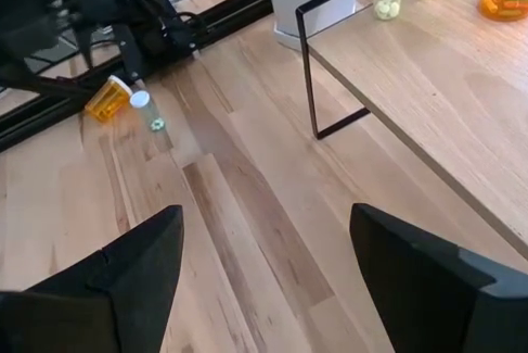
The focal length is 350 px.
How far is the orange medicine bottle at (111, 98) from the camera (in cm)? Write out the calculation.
Actual span ≈ 7.4 cm
Edge pixels: (96, 118), (125, 82)
Span in pixels = √((125 - 96)² + (118 - 82)²) = 46 px
Distance = focal length × actual span / span in pixels = 350 × 7.4 / 46 = 56.3 cm
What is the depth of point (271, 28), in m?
0.587
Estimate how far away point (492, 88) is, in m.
0.241
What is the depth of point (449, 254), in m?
0.070
